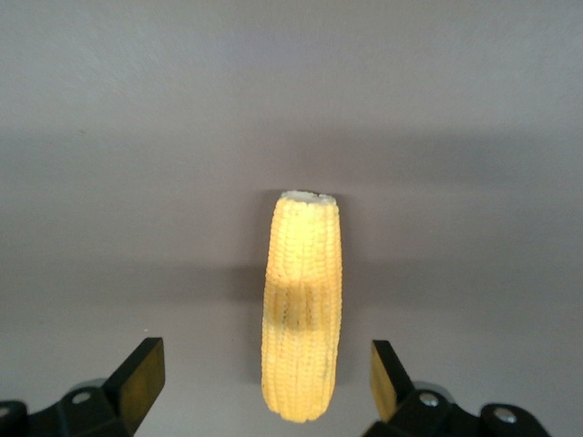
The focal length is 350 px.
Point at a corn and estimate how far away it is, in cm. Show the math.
Pixel: (302, 296)
Edges: (264, 305), (339, 308)
Span in the image = √((339 - 264)² + (308 - 305)²) = 75 px
Actual span ≈ 4.5 cm
Depth = focal length × actual span / span in the image = 350 × 4.5 / 75 = 21.0 cm
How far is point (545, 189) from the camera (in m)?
0.22
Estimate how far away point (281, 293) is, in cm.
20.1
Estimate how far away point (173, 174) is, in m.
0.22
